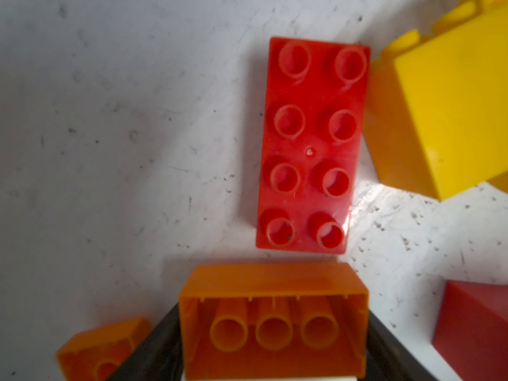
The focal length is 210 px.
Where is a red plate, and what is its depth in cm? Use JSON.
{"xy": [312, 145], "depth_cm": 6.9}
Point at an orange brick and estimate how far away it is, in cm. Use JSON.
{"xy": [272, 280], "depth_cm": 7.9}
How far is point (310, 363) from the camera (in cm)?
7.6
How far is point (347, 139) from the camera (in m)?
0.065
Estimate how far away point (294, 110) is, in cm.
6.5
